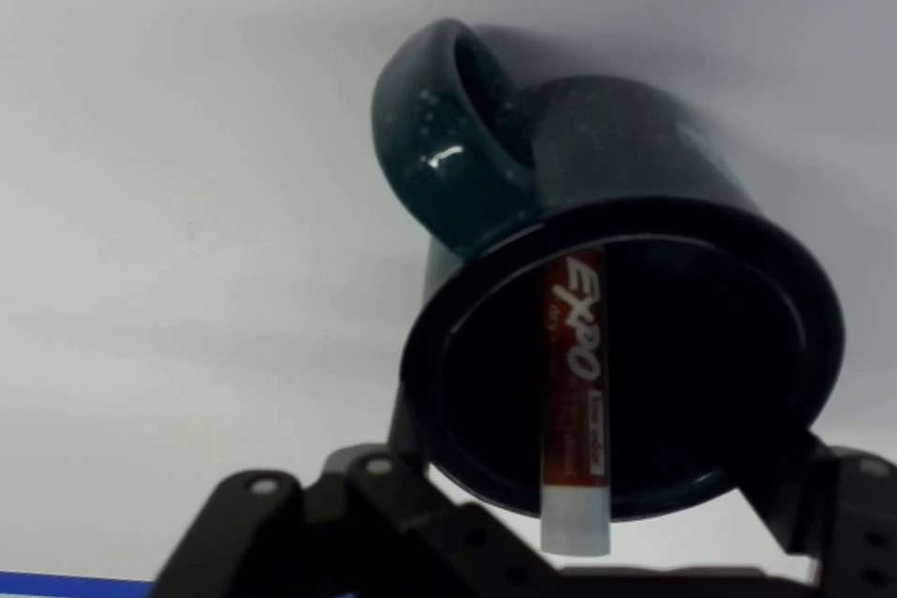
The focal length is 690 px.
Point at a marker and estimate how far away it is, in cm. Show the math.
Pixel: (577, 403)
Edges: (543, 403), (606, 403)
Size in the image = 606 - 543 = 63 px
Actual size ≈ 1.6 cm
Distance = focal length × actual size / size in the image = 690 × 1.6 / 63 = 17.5 cm
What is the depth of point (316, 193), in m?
0.230
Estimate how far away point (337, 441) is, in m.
0.311
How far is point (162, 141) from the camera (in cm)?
22.0
